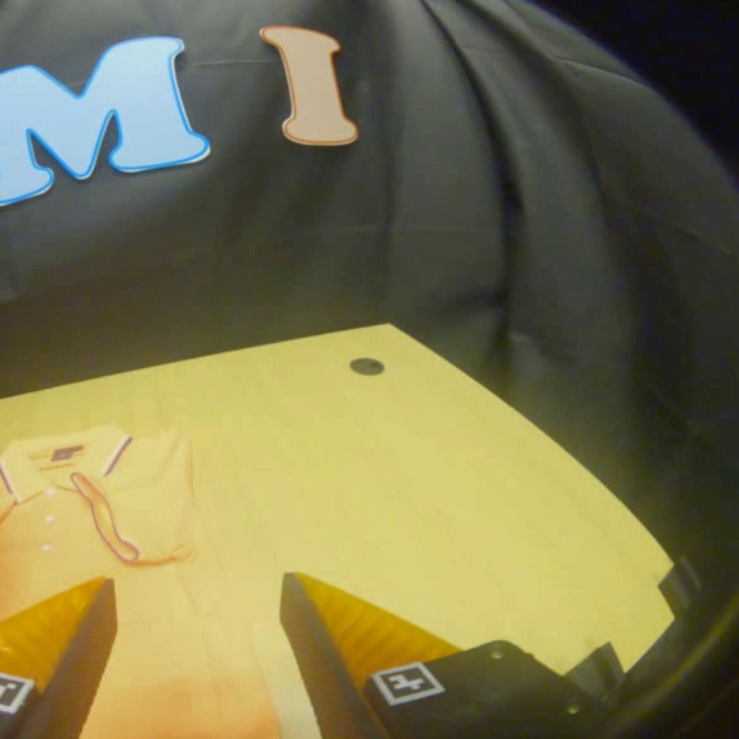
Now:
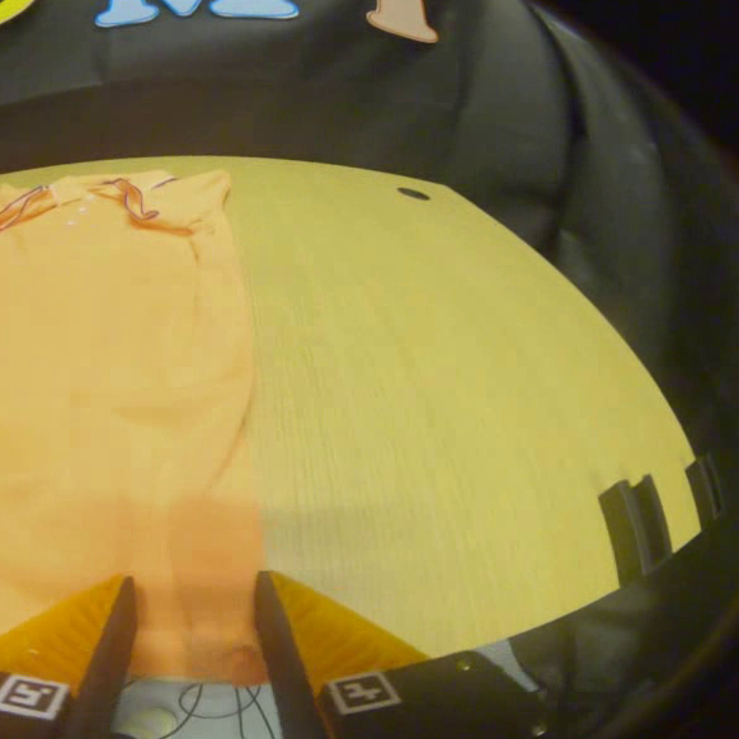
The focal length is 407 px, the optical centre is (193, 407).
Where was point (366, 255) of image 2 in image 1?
[352, 536]
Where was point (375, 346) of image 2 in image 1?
hidden
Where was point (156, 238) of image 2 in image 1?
[145, 574]
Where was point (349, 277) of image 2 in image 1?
[343, 584]
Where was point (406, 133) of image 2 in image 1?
[341, 281]
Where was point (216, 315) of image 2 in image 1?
[239, 684]
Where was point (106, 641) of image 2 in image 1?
on the gripper
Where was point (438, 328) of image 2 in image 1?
[430, 615]
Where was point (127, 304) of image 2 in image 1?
[156, 685]
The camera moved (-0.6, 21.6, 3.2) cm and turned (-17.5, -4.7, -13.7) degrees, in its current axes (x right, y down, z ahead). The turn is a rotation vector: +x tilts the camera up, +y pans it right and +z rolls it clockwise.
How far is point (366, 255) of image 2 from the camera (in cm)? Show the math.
In image 1: (352, 536)
Lens distortion: too large to triangulate
Estimated depth ~ 31.8 cm
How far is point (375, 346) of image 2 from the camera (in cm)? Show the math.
In image 1: hidden, so can't triangulate
Estimated depth ~ 23.4 cm
